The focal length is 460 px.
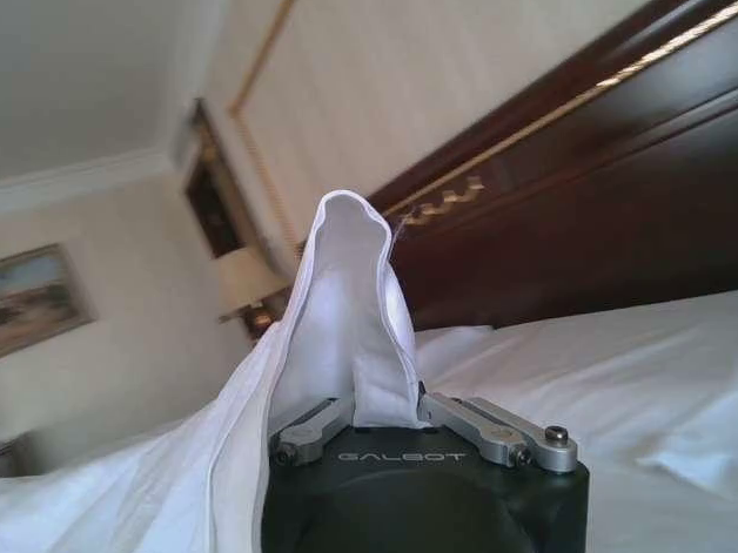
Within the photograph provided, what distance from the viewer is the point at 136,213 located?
3601 mm

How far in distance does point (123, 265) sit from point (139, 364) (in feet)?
2.497

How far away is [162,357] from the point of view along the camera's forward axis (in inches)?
137.10

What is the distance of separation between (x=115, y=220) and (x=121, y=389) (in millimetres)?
1284

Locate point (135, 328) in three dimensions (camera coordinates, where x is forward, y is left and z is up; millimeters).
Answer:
(3436, 1760, -391)

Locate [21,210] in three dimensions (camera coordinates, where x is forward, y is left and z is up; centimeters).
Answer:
(321.8, 246.6, 46.7)

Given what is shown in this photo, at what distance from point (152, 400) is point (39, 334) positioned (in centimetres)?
88.9

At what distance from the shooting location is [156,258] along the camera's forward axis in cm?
362.8

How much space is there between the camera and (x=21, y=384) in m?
3.015

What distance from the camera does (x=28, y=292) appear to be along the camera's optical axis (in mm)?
3129

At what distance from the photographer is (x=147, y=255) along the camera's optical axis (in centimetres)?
359.2

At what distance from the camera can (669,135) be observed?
0.892 meters

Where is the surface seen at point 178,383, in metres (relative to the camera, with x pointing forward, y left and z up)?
(3.521, 1.476, -0.828)

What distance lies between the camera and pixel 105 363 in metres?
3.276

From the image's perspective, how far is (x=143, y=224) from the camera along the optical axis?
3.626m
